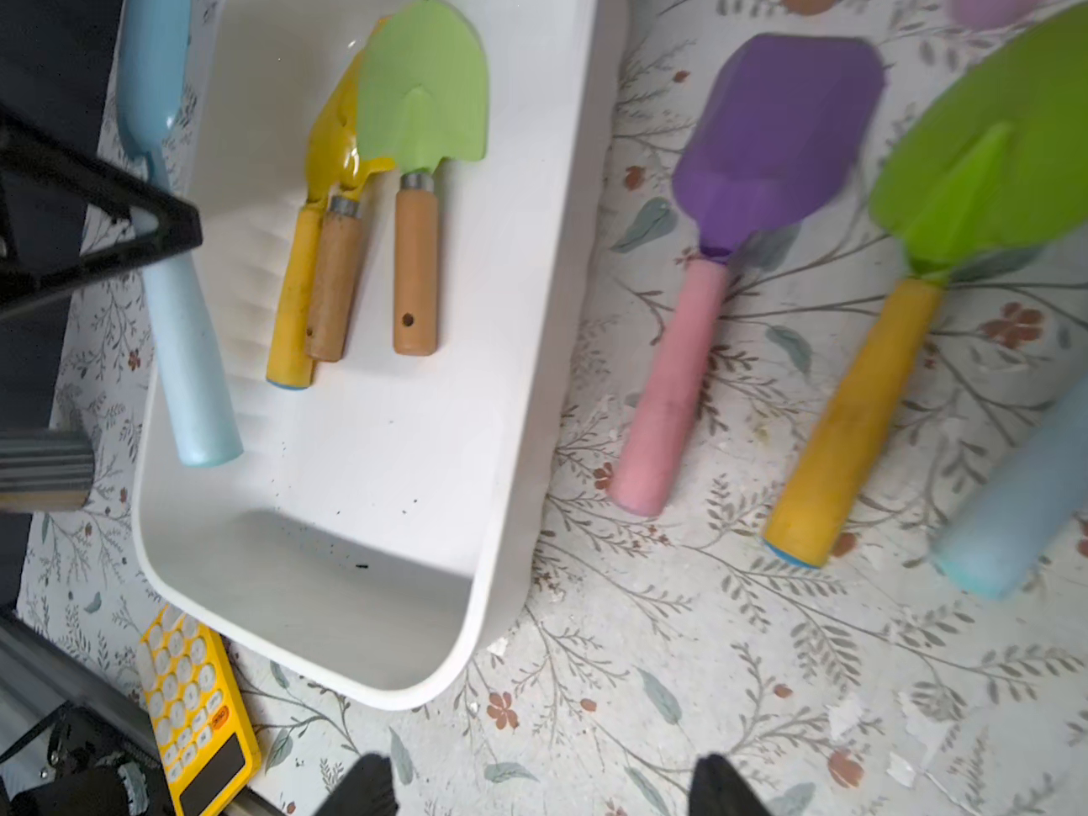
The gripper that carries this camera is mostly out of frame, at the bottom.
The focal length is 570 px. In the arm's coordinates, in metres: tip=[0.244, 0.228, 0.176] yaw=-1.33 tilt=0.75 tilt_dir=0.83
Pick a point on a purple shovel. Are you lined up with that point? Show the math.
Purple shovel: at (776, 140)
Spot straight below the gripper: (727, 645)
Offset right in the picture ≈ 0.031 m
Offset up in the picture ≈ 0.188 m
Picture right, in the arm's axes = (cos(yaw), sin(yaw)) = (cos(-1.33), sin(-1.33)) = (0.238, -0.971)
Picture up, in the arm's axes = (-sin(yaw), cos(yaw)) = (0.971, 0.238)
Move = offset right · picture right + offset up · picture up = 0.031 · (0.238, -0.971) + 0.188 · (0.971, 0.238) = (0.190, 0.015) m
Goal = tip + move = (0.244, 0.228) + (0.190, 0.015) = (0.434, 0.243) m
Length of the move = √(0.190² + 0.015²) = 0.191 m
Lined up (within 0.02 m)? 0.191 ≥ 0.02, so no
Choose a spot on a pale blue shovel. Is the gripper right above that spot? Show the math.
Pale blue shovel: at (154, 38)
Spot straight below the gripper: (727, 645)
Offset right in the picture ≈ -0.169 m
Offset up in the picture ≈ 0.209 m
Picture right, in the arm's axes = (cos(yaw), sin(yaw)) = (cos(-1.33), sin(-1.33)) = (0.238, -0.971)
Picture up, in the arm's axes = (-sin(yaw), cos(yaw)) = (0.971, 0.238)
Move = offset right · picture right + offset up · picture up = -0.169 · (0.238, -0.971) + 0.209 · (0.971, 0.238) = (0.163, 0.214) m
Goal = tip + move = (0.244, 0.228) + (0.163, 0.214) = (0.407, 0.442) m
Length of the move = √(0.163² + 0.214²) = 0.269 m
Lined up (within 0.02 m)? 0.269 ≥ 0.02, so no
